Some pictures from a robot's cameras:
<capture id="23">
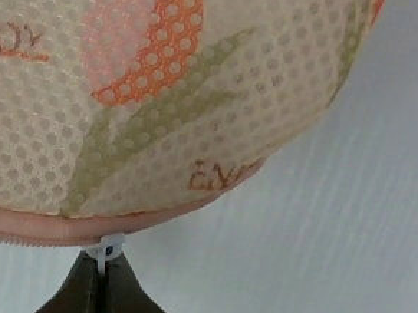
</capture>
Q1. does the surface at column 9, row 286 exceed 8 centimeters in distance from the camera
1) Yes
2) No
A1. 1

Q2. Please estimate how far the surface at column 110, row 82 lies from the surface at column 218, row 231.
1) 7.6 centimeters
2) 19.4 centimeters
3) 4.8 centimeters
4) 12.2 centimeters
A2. 1

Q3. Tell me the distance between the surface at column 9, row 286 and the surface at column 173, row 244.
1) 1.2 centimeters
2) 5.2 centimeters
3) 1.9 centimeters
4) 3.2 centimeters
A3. 2

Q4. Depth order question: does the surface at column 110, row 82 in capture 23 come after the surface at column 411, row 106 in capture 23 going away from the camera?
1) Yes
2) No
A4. 2

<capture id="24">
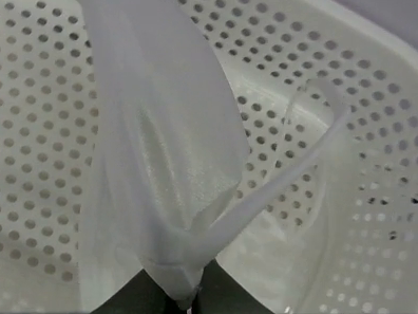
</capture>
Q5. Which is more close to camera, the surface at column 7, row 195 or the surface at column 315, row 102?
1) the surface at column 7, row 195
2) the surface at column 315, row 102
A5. 1

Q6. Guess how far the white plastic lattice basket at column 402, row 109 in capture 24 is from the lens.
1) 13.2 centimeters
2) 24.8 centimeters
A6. 2

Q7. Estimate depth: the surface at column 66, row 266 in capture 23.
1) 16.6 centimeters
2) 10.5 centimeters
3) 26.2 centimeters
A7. 1

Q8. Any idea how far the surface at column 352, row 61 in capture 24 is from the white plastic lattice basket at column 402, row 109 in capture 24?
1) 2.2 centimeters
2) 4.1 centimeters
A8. 2

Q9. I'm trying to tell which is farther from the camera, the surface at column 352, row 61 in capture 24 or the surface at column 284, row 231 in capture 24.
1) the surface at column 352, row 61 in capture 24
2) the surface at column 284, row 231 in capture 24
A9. 2

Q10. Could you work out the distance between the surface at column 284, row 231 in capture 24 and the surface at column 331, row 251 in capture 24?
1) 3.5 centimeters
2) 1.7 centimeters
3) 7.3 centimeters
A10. 1

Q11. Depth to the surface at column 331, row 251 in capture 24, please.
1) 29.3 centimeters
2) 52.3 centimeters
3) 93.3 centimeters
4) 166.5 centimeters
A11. 1

